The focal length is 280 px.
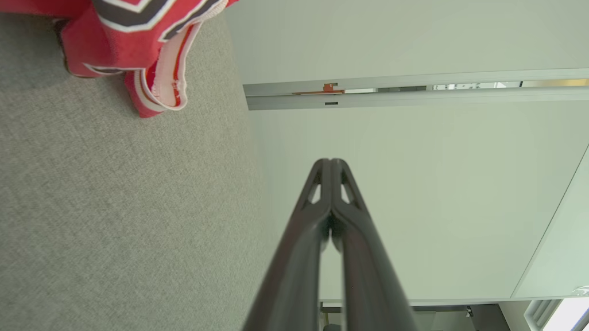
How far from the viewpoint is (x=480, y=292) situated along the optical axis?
1.043 metres

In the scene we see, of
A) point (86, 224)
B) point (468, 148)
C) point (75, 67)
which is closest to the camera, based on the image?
point (75, 67)

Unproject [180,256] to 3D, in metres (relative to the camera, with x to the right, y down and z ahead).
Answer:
(-0.098, 0.078, 0.256)

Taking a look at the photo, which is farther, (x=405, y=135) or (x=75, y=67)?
(x=405, y=135)

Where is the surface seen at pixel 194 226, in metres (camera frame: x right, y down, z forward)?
(-0.093, 0.057, 0.277)

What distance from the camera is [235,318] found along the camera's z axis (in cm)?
36.1

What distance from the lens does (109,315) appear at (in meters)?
0.187

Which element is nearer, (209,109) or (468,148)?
(209,109)

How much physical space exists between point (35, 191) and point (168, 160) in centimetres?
9.9

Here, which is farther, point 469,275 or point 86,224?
point 469,275

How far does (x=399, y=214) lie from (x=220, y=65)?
0.761 meters

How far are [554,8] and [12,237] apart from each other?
85.2cm

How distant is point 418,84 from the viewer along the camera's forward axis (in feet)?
2.143

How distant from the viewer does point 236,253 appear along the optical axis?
1.207ft

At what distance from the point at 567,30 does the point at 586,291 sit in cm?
102.8

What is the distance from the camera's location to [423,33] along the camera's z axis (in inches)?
23.33

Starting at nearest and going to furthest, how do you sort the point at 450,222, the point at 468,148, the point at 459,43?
the point at 459,43 < the point at 468,148 < the point at 450,222

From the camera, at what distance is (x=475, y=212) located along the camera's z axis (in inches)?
32.77

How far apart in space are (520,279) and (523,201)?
1.282 feet

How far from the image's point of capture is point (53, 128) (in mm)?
152

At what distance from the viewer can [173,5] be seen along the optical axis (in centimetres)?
11.0

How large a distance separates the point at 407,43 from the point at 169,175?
59.5 centimetres

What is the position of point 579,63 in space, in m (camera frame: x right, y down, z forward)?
(0.644, -0.230, 0.544)
